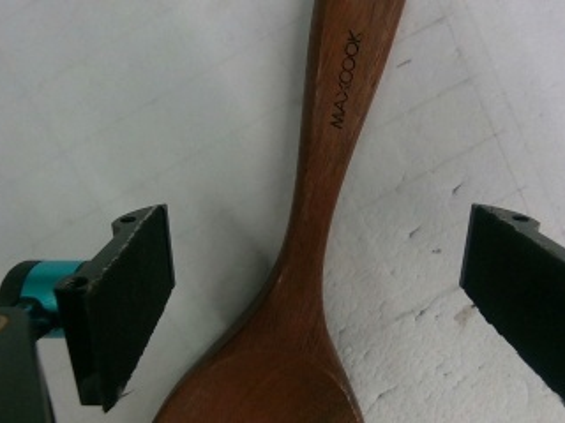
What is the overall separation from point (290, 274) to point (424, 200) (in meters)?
0.053

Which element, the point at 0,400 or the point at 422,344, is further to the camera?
the point at 422,344

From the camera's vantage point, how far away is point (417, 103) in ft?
0.375

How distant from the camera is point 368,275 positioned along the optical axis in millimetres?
123

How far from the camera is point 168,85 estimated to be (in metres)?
0.109

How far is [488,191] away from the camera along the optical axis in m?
0.120

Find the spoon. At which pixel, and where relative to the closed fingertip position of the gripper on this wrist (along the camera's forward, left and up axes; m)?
[318, 265], offset (-0.019, -0.002, -0.007)

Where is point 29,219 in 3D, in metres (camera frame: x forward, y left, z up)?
(0.113, 0.076, -0.002)

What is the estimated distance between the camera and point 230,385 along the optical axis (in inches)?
3.75

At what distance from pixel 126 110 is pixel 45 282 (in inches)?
2.36

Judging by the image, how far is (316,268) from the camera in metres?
0.093

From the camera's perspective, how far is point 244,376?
9.5cm

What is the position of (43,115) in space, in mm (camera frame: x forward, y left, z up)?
(109, 69, 28)

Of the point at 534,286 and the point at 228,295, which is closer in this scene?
the point at 534,286

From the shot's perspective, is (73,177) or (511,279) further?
(73,177)

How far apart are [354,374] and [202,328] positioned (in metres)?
0.053

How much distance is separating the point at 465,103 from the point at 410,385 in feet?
0.307

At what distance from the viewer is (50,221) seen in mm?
114
